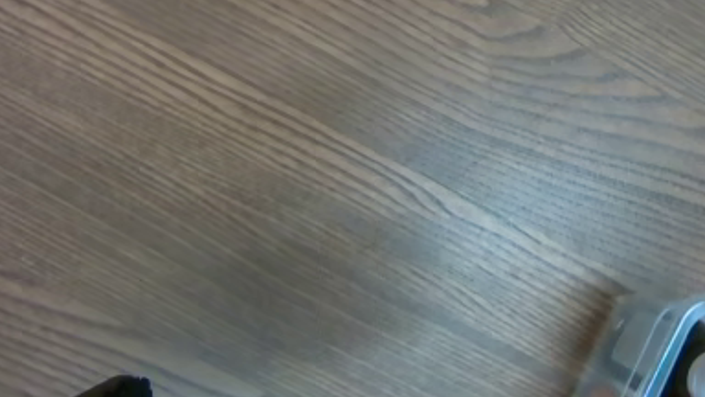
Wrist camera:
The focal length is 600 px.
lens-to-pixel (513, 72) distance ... 0.37 metres
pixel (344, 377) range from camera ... 0.37 metres
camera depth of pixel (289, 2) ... 0.38 metres
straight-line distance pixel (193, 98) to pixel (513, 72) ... 0.20 metres
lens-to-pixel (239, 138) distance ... 0.37 metres
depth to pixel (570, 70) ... 0.37 metres
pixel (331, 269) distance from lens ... 0.37 metres
